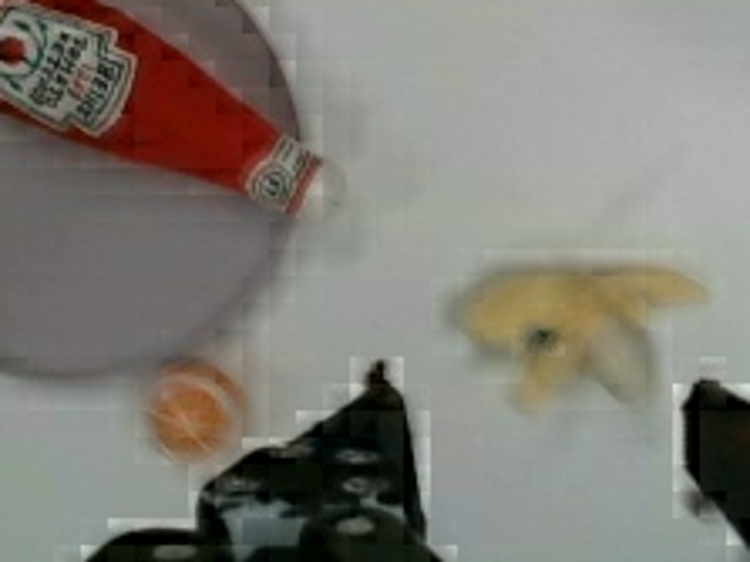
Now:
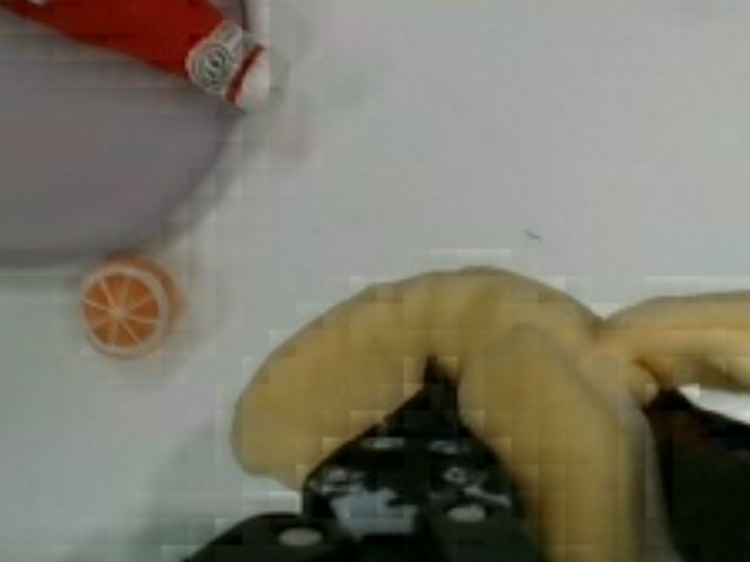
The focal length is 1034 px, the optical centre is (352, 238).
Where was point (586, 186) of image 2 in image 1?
[491, 35]
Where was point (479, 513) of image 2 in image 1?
on the gripper
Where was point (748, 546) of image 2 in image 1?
on the gripper
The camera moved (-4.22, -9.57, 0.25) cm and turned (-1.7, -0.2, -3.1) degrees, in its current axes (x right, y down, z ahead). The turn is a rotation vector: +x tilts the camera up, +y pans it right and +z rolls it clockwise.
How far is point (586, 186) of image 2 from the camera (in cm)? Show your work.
Match in image 1: (491, 35)
Lens distortion: small
Corrected for the turn = (491, 35) rotated by (1.7, 0.2, 3.1) degrees = (507, 11)
Shift in y = 11 - 186 = -175 px
Pixels from centre = 11 - 238 = -227 px
Depth = (focal length · move down - pixels from centre · move ahead) / shift = (1034 · (-9.57) - (-227) · 0.25) / (-175) = (-9895.38 - (-56.75)) / (-175) = -9838.63 / (-175) = 56.2 cm
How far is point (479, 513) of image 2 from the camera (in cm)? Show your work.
Match in image 1: it moves with the camera, so can't triangulate
Depth ≈ 11.3 cm
